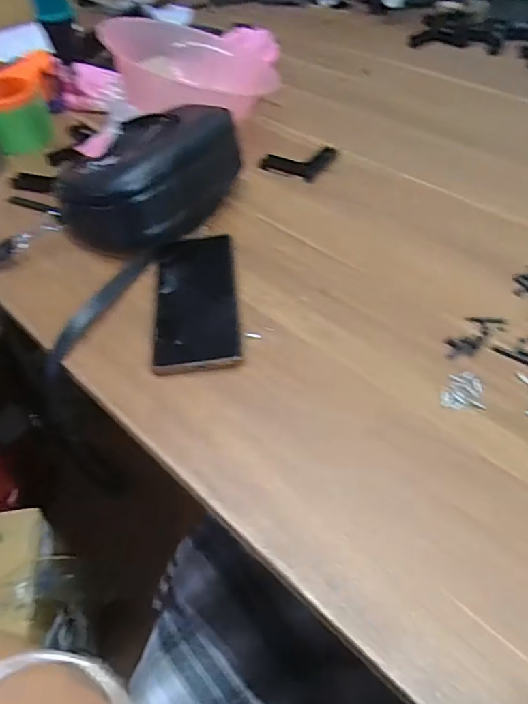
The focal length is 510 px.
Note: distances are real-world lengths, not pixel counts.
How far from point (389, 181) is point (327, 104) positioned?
210mm

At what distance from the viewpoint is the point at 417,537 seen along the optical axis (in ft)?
1.049

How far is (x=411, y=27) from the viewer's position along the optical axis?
0.862 metres

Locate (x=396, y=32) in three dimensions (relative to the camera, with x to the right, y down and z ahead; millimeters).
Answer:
(221, -535, 850)

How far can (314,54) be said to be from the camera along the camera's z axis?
823 millimetres

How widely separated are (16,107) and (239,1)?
62.5cm

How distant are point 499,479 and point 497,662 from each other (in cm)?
11.0

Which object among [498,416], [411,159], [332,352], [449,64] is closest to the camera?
[498,416]

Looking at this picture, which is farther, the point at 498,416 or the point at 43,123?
the point at 43,123

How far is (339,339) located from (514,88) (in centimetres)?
55.4

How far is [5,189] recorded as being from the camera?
613 millimetres

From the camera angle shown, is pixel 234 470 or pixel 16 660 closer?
pixel 16 660

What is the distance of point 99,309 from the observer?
1.527ft

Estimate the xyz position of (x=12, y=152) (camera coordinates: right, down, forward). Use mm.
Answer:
(-323, -256, 653)

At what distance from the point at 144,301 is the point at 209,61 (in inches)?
15.61

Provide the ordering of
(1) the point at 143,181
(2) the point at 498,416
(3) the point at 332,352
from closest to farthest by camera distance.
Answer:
1. (2) the point at 498,416
2. (3) the point at 332,352
3. (1) the point at 143,181

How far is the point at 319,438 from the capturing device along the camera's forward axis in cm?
37.3

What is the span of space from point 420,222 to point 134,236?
0.297 meters

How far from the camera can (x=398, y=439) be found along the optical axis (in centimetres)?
36.5

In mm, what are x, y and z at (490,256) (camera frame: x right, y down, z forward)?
(222, -94, 499)

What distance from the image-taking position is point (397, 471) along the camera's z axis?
350 millimetres

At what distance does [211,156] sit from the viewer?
0.513m

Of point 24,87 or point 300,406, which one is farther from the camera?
point 24,87
